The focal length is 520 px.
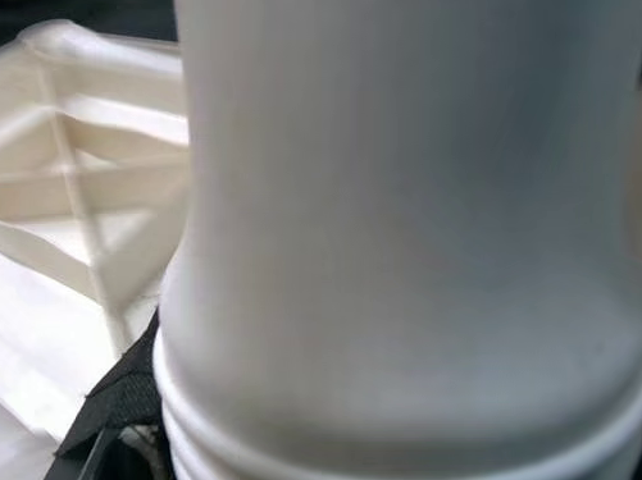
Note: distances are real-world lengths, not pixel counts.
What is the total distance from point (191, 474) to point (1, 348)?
0.231 m

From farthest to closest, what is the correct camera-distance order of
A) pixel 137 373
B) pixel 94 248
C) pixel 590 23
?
pixel 94 248 → pixel 137 373 → pixel 590 23

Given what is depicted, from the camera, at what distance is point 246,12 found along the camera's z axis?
0.060 meters

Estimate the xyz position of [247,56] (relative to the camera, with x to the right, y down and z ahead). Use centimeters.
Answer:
(-0.9, -2.2, 6.2)

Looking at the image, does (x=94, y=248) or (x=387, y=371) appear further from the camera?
(x=94, y=248)

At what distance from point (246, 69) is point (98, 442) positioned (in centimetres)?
4.6

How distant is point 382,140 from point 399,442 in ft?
0.106

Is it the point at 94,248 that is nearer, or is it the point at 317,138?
the point at 317,138

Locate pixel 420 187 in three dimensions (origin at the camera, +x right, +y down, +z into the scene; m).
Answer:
(0.011, -0.006, 0.057)

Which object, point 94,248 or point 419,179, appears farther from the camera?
point 94,248

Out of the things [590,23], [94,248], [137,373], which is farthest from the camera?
[94,248]

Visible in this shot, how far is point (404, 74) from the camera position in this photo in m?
0.054

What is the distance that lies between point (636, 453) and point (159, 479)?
56 millimetres

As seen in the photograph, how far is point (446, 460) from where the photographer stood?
5.6 cm

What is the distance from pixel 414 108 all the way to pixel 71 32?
47.4cm

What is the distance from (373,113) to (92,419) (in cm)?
4.9

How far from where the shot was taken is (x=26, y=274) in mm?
285

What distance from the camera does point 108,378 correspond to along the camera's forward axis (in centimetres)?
7.0

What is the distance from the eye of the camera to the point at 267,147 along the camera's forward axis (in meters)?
0.062

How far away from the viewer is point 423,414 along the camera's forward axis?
0.056 meters

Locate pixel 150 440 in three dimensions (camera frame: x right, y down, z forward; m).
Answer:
(-0.020, 0.024, 0.062)

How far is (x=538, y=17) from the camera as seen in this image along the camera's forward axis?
0.049m

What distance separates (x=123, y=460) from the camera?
2.40 inches
